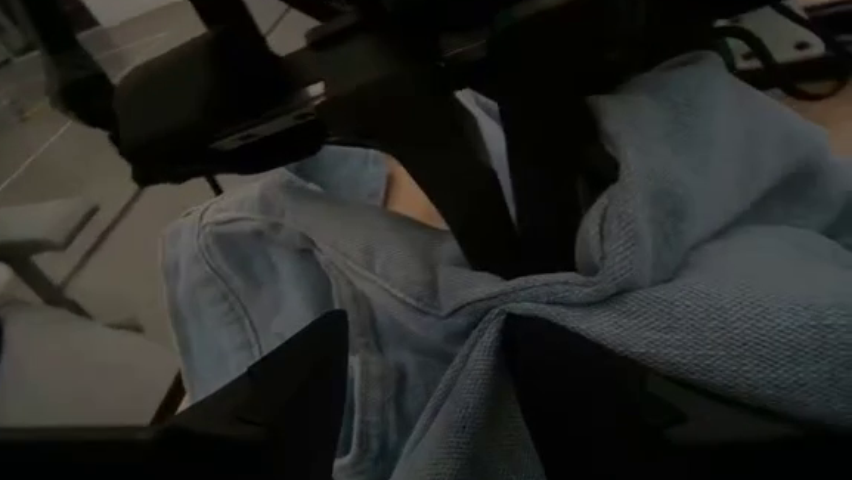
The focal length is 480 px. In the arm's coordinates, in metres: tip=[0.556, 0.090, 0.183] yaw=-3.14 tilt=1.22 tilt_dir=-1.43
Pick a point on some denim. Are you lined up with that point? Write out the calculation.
Denim: at (706, 288)
Going straight down, the gripper lands at: (440, 352)
Offset right in the picture ~ 0.056 m
Offset up in the picture ~ -0.007 m (measured parallel to the ground, though from here the point appears above the landing spot)
Picture right, in the arm's axes = (cos(yaw), sin(yaw)) = (cos(-3.14), sin(-3.14)) = (-1.000, -0.002)
Picture up, in the arm's axes = (-sin(yaw), cos(yaw)) = (0.002, -1.000)
Move = offset right * picture right + offset up * picture up = 0.056 * (-1.000, -0.002) + (-0.007) * (0.002, -1.000) = (-0.056, 0.007) m
Goal = tip + move = (0.556, 0.090) + (-0.056, 0.007) = (0.500, 0.097) m
Distance to move = sqrt((-0.056)**2 + 0.007**2) = 0.056 m
Lined up (within 0.02 m)? 0.056 >= 0.02, so no
